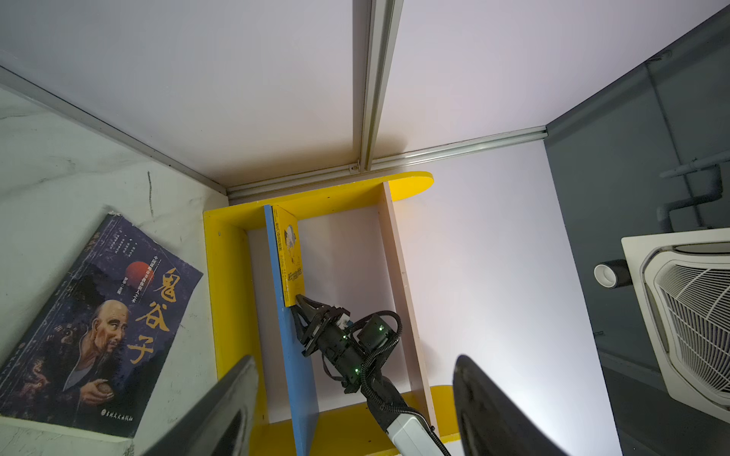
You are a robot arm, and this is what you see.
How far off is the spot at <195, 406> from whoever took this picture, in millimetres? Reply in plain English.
Looking through the camera, the spot at <195, 406> is about 70 millimetres away.
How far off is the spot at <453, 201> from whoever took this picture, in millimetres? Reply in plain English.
Looking through the camera, the spot at <453, 201> is about 768 millimetres away.
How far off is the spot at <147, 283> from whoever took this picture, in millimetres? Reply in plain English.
Looking through the camera, the spot at <147, 283> is about 356 millimetres away.
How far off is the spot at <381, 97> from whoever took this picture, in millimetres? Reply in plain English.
Looking through the camera, the spot at <381, 97> is about 407 millimetres away.
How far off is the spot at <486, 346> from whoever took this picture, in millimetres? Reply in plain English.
Looking through the camera, the spot at <486, 346> is about 730 millimetres away.
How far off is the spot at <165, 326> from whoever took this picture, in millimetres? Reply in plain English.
Looking through the camera, the spot at <165, 326> is about 367 millimetres away.
